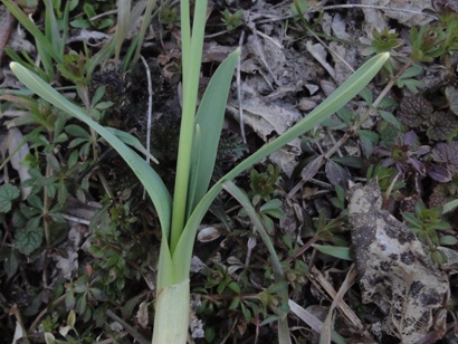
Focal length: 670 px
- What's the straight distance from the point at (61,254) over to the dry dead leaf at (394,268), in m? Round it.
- Around 0.10 metres.
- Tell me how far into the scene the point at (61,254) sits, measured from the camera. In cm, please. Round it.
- It's about 22 centimetres away.
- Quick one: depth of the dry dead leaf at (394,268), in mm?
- 200 millimetres, roughly.
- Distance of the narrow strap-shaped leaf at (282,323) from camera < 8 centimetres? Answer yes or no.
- No
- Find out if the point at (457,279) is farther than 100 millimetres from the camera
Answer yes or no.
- Yes
